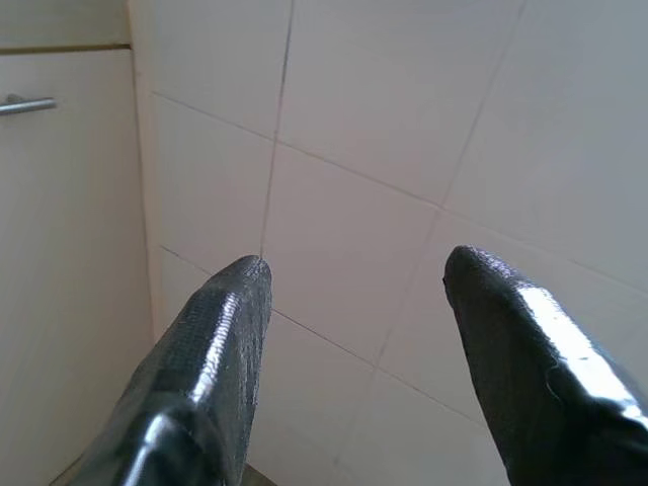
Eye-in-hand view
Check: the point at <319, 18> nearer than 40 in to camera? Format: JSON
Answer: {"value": true}
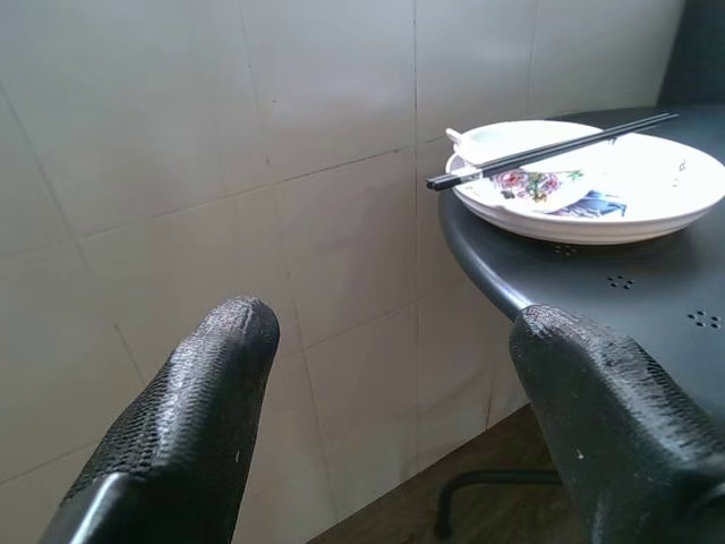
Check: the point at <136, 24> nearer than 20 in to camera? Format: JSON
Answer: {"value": true}
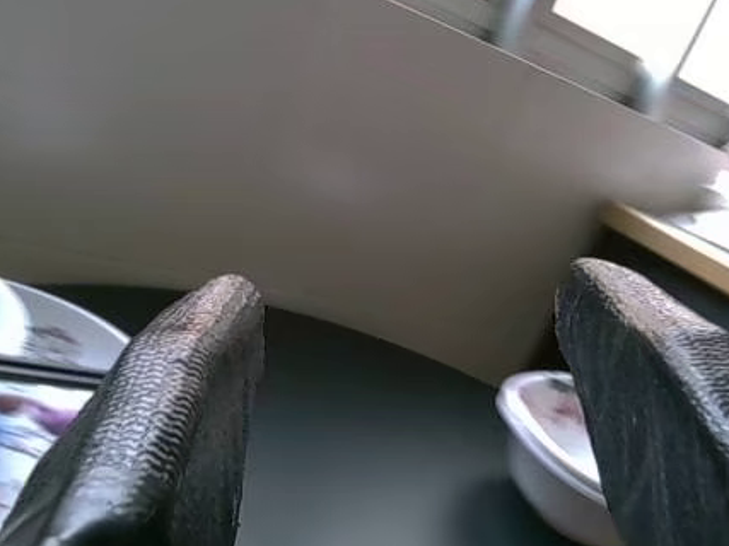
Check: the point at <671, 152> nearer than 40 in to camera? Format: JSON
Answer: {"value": true}
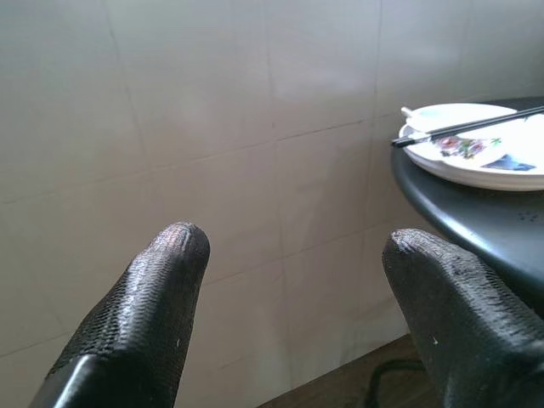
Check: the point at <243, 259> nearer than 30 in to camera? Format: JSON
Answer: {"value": true}
